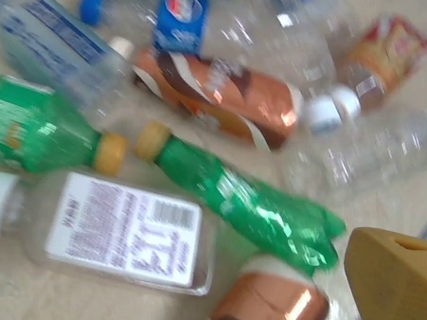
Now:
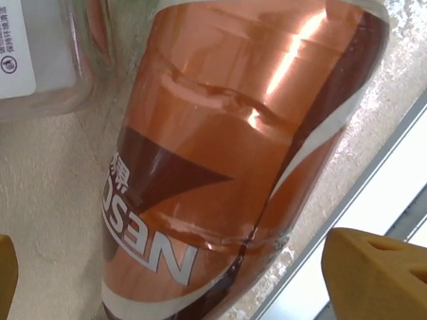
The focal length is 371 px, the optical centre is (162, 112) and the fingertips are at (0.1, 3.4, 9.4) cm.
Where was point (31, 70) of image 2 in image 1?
[191, 274]
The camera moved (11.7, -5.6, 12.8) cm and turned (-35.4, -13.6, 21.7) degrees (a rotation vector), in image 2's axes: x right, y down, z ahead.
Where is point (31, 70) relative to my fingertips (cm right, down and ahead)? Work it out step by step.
In image 1: (191, 274)
Lens distortion: small
Without the rotation = (191, 274) rotated by (35.4, 13.6, -21.7) degrees = (295, 1)
Shift in x = 295 - 31 = 264 px
Pixels from centre = 295 - 162 = 133 px
Depth = (focal length * move right - pixels from centre * move ahead) / shift = (371 * 11.7 - 133 * 12.8) / 264 = (4340.7 - 1702.4) / 264 = 2638.3 / 264 = 10.0 cm
Right of the camera = (x - centre x) * depth / focal length = (31 - 162) * 10.0 / 371 = -3.5 cm
Down from the camera = (y - centre y) * depth / focal length = (70 - 112) * 10.0 / 371 = -1.1 cm
From the fingertips = (right, down, depth) - fingertips = (-3.5, -1.1, 10.0) - (0.1, 3.4, 9.4) = (-3.6, -4.5, 0.6) cm
If I closed now, would that point be between the fingertips? no
